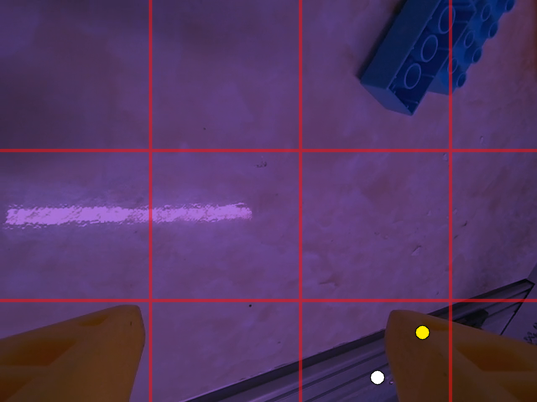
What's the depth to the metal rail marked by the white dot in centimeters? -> 42
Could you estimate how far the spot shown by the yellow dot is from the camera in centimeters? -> 8
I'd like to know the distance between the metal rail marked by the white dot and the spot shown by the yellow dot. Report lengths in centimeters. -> 42
